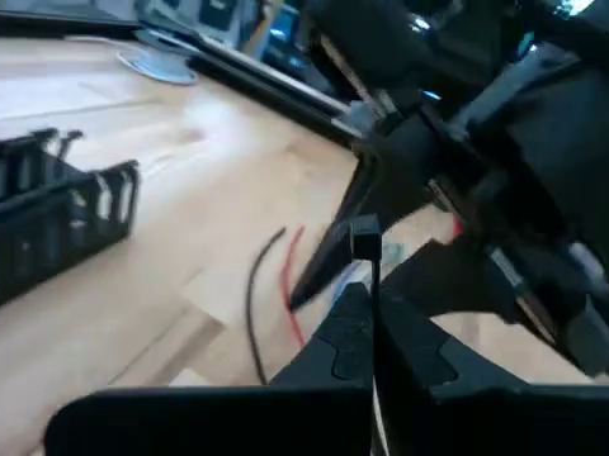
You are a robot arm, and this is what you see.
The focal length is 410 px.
* **lens-to-surface at (109, 56) distance:** 18 inches
* **the surface at (519, 342) z-depth:** 11 inches
* **depth order the surface at (39, 416) vs the surface at (582, 133) - farther:** the surface at (39, 416)
* **closer one (the surface at (34, 305), the surface at (113, 427)):** the surface at (113, 427)
* **sensor-to-surface at (377, 319) distance:** 3 inches
